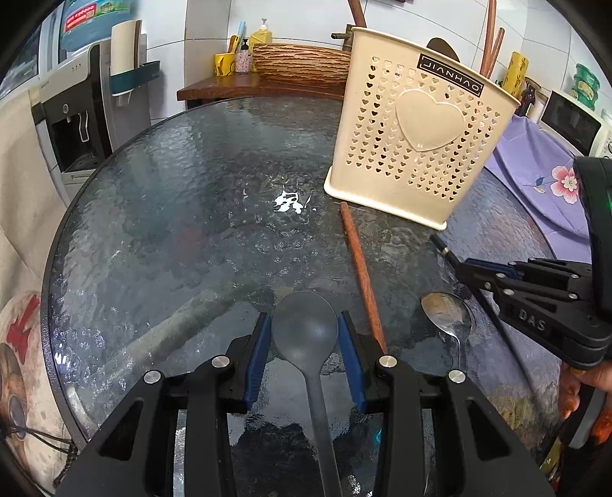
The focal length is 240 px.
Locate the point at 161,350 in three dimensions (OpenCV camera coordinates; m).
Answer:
(-0.085, 0.055, 0.112)

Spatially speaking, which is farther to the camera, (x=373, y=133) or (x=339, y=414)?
(x=373, y=133)

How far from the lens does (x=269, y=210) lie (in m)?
0.197

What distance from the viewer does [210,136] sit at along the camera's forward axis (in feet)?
0.946

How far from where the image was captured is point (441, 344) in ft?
0.452

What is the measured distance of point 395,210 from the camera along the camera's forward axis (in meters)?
0.212

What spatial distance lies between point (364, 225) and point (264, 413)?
16.5 centimetres

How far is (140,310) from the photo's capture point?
124 millimetres

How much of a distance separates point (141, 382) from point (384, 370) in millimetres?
82

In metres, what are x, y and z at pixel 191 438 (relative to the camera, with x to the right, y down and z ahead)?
(-0.028, 0.044, 0.039)

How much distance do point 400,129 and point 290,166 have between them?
13.3 centimetres

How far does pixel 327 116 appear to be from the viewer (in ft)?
1.307

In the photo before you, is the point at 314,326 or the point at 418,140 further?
the point at 418,140

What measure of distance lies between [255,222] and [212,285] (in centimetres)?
6.5

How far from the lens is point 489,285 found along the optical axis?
0.133 m

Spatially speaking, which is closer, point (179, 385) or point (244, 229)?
point (179, 385)

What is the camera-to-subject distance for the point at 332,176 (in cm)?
20.8

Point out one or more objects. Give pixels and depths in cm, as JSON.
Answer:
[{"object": "grey spoon", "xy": [305, 325], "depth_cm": 12.9}, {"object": "cream holder", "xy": [417, 130], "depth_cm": 14.7}]
